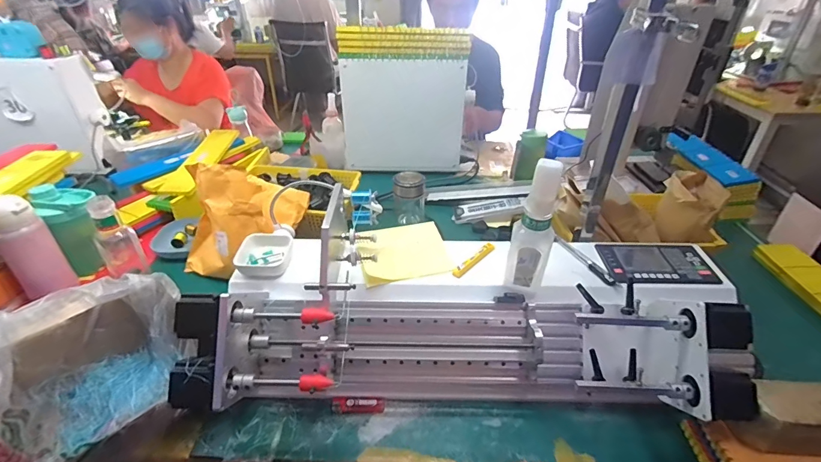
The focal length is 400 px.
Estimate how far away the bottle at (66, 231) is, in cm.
83.8
